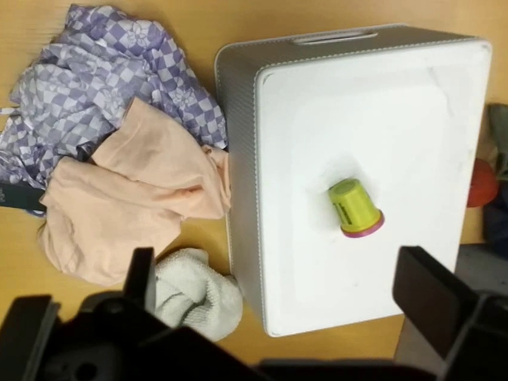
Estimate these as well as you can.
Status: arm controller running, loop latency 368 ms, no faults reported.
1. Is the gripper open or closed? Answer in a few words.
The gripper is open.
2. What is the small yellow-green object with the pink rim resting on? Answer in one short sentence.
It is resting on the white top of a box-like object with gray sides.
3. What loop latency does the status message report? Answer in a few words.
368 ms
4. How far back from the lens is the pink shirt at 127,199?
The pink shirt at 127,199 sits about 0.554 m away.
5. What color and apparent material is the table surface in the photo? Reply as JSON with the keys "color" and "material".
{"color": "light brown", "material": "wood"}
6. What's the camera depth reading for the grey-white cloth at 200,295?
The grey-white cloth at 200,295 sits about 0.680 m away.
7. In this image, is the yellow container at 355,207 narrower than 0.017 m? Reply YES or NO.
NO
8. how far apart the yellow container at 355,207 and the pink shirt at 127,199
approx 0.270 m
